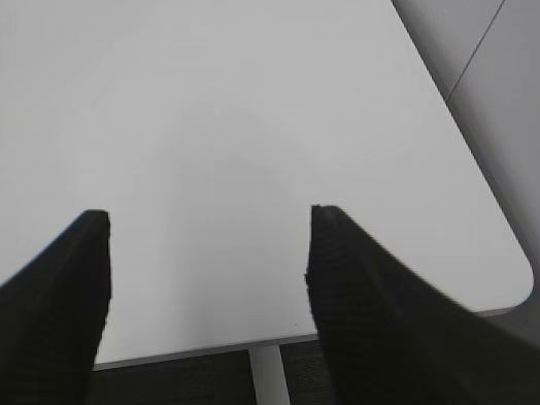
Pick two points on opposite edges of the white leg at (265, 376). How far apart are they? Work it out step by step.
Physical size ≈ 5.7 cm
Opposite edges: (253, 379), (283, 374)
Apparent size = √((283 - 253)² + (379 - 374)²) = 30 px
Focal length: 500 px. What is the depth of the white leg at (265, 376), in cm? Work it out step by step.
Depth = focal length · physical size / apparent size = 500 · 5.7 / 30 = 95.0 cm
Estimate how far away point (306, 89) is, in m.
0.460
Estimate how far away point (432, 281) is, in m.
0.352
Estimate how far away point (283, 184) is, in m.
0.397
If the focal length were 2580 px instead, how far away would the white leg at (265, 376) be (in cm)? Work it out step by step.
Depth = focal length · physical size / apparent size = 2580 · 5.7 / 30 = 490.2 cm
